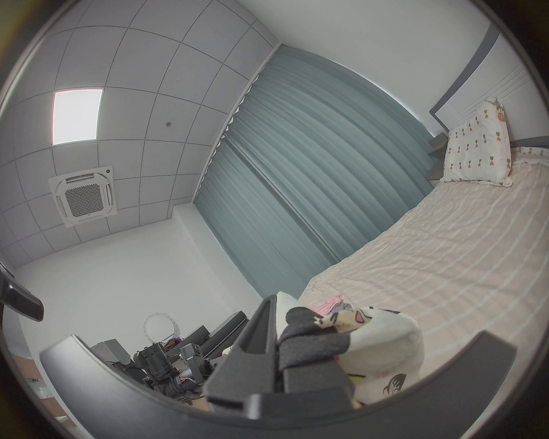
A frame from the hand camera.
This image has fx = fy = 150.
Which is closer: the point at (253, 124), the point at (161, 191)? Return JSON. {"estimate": "point at (253, 124)"}
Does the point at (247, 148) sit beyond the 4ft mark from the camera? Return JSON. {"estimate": true}
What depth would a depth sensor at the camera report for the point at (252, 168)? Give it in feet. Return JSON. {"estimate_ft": 6.6}
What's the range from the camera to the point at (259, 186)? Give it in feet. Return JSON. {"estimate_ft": 6.6}
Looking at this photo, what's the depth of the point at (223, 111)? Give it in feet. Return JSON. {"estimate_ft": 6.0}
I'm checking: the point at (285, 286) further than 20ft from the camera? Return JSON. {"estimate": false}
